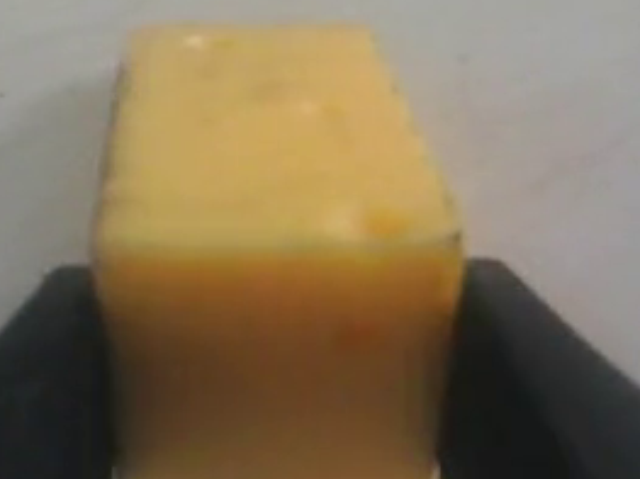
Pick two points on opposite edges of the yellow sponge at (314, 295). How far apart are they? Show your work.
Real span ~ 3.3 cm
Opposite edges: (98, 295), (458, 295)
Span in pixels = 458 - 98 = 360 px
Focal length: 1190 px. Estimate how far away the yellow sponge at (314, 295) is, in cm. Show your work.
Depth = focal length * real span / span in pixels = 1190 * 3.3 / 360 = 10.9 cm
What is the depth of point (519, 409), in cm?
9.1
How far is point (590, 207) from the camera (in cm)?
15.6
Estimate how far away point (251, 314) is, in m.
0.11
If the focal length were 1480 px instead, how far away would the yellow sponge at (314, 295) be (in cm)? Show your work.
Depth = focal length * real span / span in pixels = 1480 * 3.3 / 360 = 13.6 cm
